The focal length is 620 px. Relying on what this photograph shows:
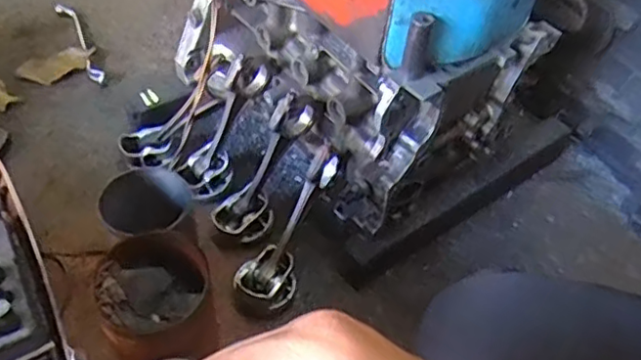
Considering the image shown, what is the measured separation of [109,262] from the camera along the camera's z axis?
1.859 ft

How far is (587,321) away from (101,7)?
102.1 cm

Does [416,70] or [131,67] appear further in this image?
[131,67]

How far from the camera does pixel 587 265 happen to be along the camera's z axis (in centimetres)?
83.0

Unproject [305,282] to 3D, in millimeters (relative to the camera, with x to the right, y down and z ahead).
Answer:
(-19, 126, 771)

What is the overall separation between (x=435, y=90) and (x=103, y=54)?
638 millimetres

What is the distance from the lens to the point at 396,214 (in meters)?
0.768

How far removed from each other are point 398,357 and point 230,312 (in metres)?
0.593

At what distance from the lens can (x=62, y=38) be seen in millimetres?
1034

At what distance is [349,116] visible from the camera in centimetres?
73.6

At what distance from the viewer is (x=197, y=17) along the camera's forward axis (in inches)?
32.28

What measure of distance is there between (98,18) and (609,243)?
909 millimetres

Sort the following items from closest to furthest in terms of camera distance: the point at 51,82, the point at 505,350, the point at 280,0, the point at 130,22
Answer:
1. the point at 505,350
2. the point at 280,0
3. the point at 51,82
4. the point at 130,22

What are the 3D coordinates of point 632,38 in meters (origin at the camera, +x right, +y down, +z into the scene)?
(0.429, -0.194, 0.858)

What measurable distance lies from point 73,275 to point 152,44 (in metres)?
0.471

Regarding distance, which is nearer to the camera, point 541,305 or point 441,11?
point 541,305

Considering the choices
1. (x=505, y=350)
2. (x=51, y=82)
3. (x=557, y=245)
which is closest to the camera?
(x=505, y=350)

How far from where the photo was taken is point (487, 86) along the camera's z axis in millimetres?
720

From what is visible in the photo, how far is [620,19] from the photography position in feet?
2.811

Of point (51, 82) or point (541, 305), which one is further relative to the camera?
point (51, 82)

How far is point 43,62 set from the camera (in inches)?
39.57

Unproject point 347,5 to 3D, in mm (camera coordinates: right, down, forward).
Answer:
(27, -176, 630)

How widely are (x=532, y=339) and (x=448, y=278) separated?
444 millimetres
